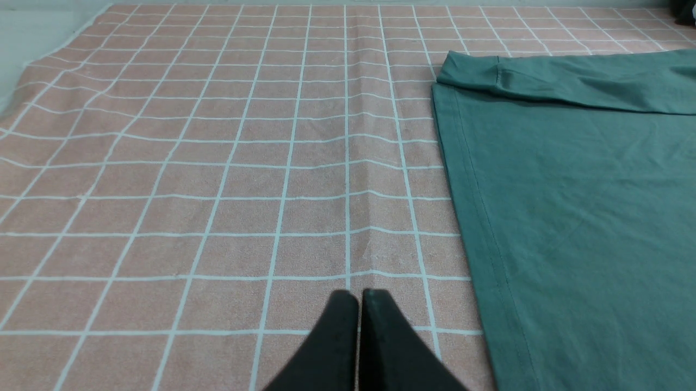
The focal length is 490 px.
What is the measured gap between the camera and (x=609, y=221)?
34.4cm

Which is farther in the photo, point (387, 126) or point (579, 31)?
point (579, 31)

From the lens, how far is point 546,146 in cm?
41.3

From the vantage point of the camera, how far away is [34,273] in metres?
0.302

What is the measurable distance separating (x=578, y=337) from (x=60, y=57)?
1.880 ft

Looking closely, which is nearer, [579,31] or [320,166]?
[320,166]

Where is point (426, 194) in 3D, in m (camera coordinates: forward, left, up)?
(0.364, -0.056, 0.005)

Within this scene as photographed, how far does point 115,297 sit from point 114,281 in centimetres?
1.3

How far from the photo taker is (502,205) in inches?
13.99

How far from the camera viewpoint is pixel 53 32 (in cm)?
63.0

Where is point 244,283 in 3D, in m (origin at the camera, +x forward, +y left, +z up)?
(0.298, 0.064, -0.049)

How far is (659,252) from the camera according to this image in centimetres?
32.2

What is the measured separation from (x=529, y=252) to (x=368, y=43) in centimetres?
35.8

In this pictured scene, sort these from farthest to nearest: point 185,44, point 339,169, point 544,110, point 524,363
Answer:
point 185,44 > point 544,110 > point 339,169 > point 524,363

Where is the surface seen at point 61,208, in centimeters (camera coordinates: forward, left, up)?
(34.9, 20.4, -0.5)

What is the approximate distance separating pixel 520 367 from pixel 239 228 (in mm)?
195

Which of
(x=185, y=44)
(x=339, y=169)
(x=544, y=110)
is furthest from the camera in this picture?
(x=185, y=44)

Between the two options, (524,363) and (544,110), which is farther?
(544,110)

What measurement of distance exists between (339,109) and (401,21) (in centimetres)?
24.7

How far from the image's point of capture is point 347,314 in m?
0.100

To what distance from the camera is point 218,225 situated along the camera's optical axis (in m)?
0.337

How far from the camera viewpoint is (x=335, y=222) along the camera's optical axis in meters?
0.339

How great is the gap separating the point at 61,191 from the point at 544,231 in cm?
34.7
